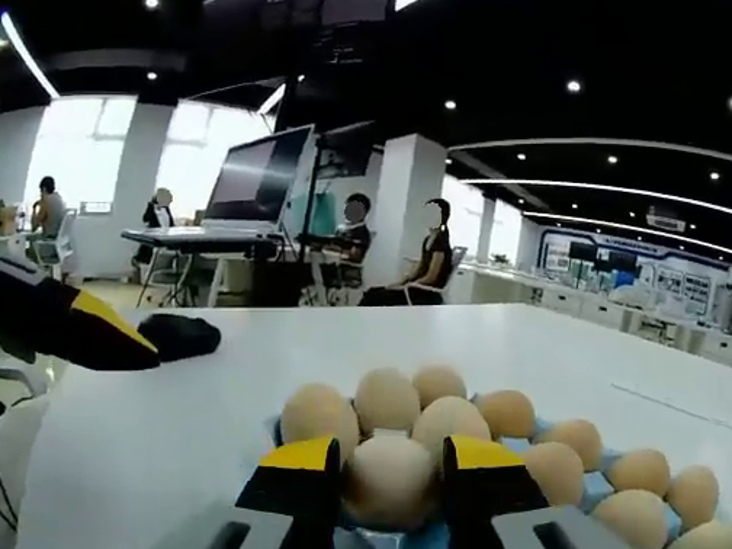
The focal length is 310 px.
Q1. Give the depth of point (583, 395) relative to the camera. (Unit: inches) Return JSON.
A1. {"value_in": 10.8}

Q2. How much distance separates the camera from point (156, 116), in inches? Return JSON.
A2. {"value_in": 126.9}

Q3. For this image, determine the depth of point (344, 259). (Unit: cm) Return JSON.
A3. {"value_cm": 234.9}

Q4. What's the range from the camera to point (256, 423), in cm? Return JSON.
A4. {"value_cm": 18.5}

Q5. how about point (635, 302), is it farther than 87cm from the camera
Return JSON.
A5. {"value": true}

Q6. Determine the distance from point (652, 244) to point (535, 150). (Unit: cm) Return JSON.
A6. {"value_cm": 323.5}

